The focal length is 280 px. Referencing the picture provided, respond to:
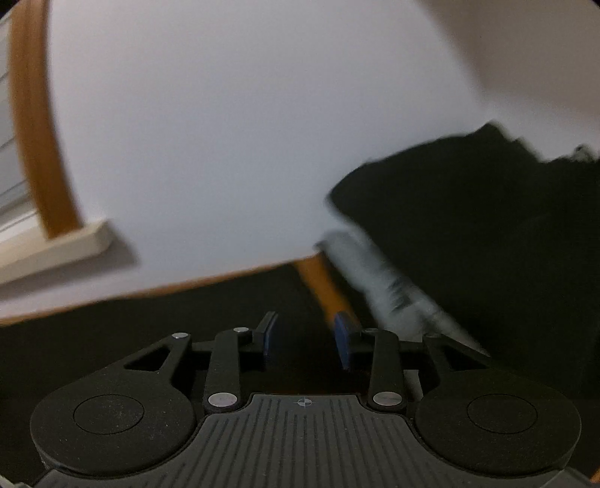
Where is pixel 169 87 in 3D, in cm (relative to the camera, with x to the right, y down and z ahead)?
(-15.2, -17.9, 24.2)

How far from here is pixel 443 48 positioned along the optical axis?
30.1cm

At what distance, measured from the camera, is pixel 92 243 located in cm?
25.5

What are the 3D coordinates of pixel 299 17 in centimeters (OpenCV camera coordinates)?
(-1.2, -27.0, 24.2)

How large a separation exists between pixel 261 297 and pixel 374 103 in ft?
0.908

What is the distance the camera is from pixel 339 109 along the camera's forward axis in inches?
12.32

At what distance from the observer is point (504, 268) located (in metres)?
0.156

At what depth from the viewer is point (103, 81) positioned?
0.207 m

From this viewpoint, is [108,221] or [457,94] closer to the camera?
[108,221]

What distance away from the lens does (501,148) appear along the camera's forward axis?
0.259 meters

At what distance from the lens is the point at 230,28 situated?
0.752 feet

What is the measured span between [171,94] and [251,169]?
0.133m

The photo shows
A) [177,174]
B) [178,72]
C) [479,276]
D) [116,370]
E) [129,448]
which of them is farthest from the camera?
[177,174]

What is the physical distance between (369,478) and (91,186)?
1.201 feet

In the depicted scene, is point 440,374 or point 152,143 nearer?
point 440,374

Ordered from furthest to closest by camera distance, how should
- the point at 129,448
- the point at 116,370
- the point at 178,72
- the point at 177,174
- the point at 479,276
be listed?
the point at 177,174, the point at 178,72, the point at 479,276, the point at 116,370, the point at 129,448

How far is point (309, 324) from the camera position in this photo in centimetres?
27.0

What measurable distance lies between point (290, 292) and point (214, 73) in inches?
10.27

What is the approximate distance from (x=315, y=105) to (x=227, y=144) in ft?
0.372

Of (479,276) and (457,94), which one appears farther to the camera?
(457,94)

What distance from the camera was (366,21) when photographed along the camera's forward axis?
0.259 metres

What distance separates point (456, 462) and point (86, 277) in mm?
432

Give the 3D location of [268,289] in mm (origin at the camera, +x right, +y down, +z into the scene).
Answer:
(-46, 42, 315)
